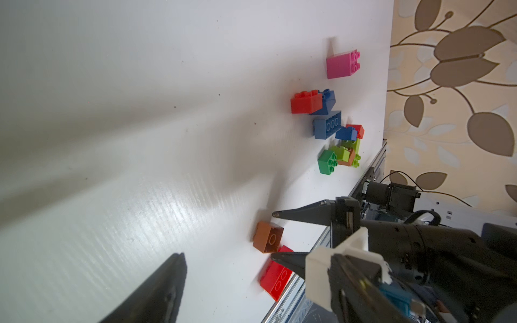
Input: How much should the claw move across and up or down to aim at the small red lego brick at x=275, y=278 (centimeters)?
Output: 2.5 centimetres to the right, then 16.6 centimetres down
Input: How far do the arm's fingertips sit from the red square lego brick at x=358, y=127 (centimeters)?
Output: about 38.4 centimetres
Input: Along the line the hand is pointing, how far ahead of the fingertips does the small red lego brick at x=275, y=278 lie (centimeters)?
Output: about 9.4 centimetres
